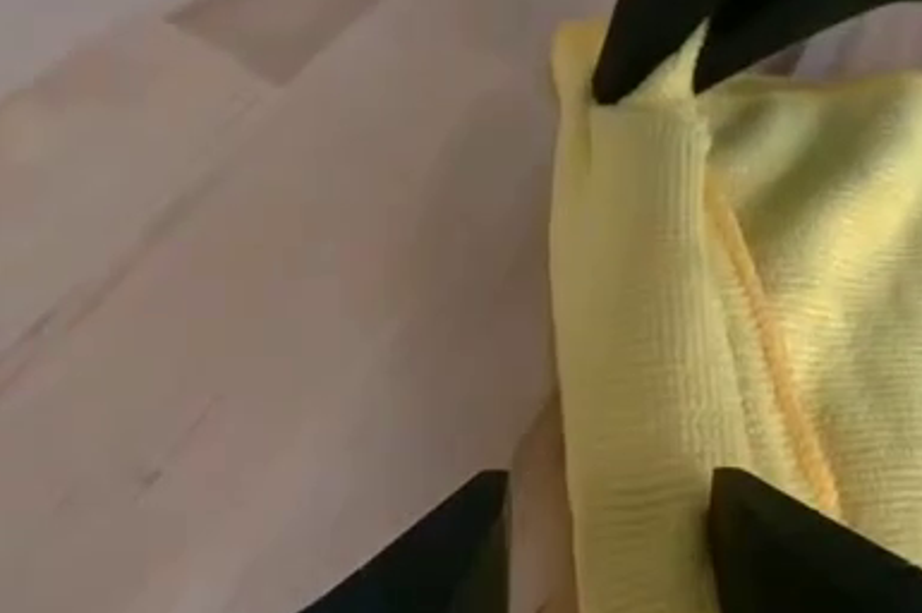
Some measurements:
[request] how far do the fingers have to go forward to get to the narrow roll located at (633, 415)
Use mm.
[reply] approx. 22 millimetres
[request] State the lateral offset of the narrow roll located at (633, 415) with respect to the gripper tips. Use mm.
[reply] right: 4 millimetres
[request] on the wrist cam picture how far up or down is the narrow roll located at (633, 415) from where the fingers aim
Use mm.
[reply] up: 3 millimetres
